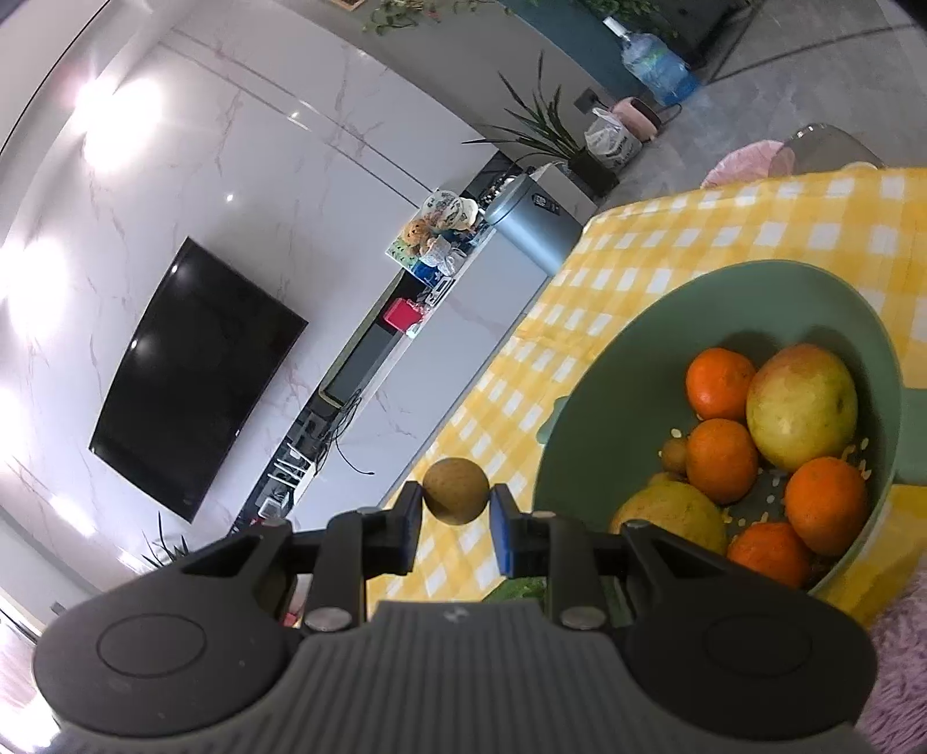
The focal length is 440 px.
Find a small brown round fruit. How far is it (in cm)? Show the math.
Pixel: (455, 485)
Opposite edges: (442, 459), (470, 521)
Size in the image = √((470 - 442)² + (521 - 459)²) = 68 px
Actual size ≈ 2.1 cm
Distance = focal length × actual size / size in the image = 440 × 2.1 / 68 = 13.6 cm
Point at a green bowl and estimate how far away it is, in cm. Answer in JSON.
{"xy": [613, 425], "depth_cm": 25.5}
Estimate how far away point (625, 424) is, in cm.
25.7
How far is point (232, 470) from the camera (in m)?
1.891
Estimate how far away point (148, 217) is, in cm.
152.2
